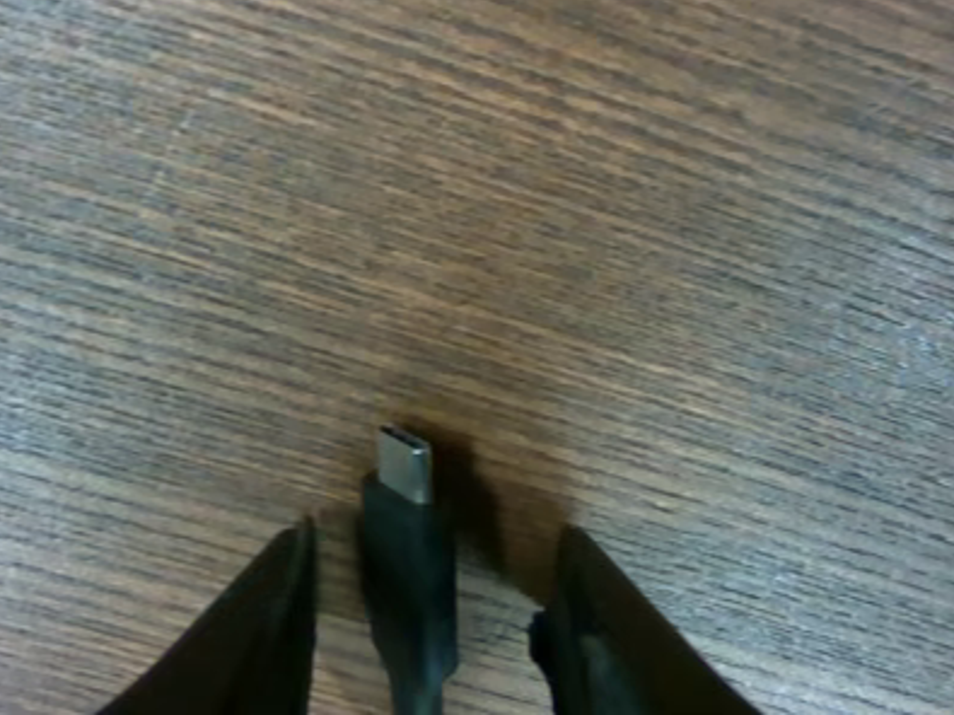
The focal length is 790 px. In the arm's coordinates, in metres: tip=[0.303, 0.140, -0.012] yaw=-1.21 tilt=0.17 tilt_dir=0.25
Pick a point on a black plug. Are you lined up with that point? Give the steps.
Black plug: at (402, 530)
Where the gripper would land: (433, 565)
Offset right in the picture: about -0.003 m
Offset up in the picture: about 0.006 m
Picture right, in the arm's axes = (cos(yaw), sin(yaw)) = (cos(-1.21), sin(-1.21)) = (0.353, -0.936)
Picture up, in the arm's axes = (-sin(yaw), cos(yaw)) = (0.936, 0.353)
Move = offset right * picture right + offset up * picture up = -0.003 * (0.353, -0.936) + 0.006 * (0.936, 0.353) = (0.005, 0.005) m
Goal = tip + move = (0.303, 0.140) + (0.005, 0.005) = (0.308, 0.145) m
Length of the move = sqrt(0.005^2 + 0.005^2) = 0.007 m
Lined up (within 0.02 m)? 0.007 < 0.02, so yes
